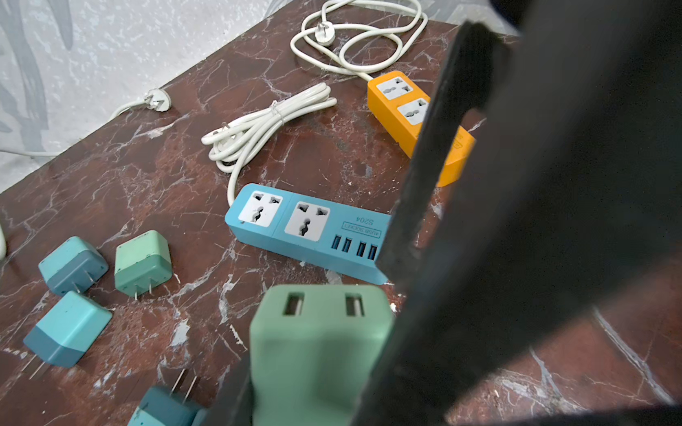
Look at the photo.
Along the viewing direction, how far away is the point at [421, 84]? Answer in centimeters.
Approx. 38.8 cm.
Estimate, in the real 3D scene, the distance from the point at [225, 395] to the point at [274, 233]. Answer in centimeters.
Approx. 17.6 cm.
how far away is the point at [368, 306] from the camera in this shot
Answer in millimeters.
Approx. 81 mm.
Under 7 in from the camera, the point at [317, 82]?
No.
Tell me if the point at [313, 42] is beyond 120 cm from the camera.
No.
